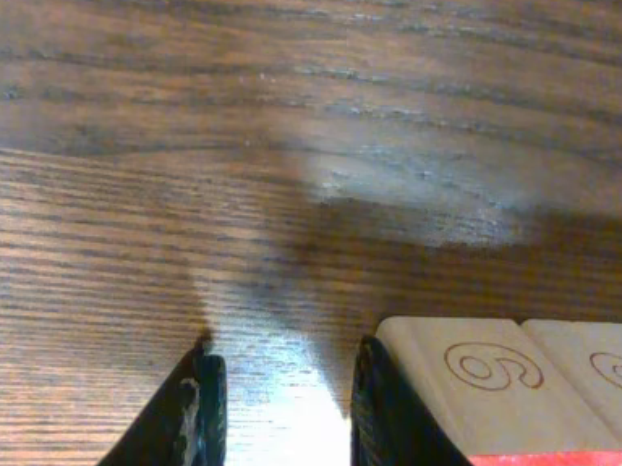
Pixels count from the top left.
**Question:** So how far away from us is the block @ (512, 413) in this picture, in centimetres? No need to be exact. Don't use digits.
**Answer:** Eight centimetres

**Question:** gripper to the block @ (512, 413): go left or go right?
**Answer:** Right

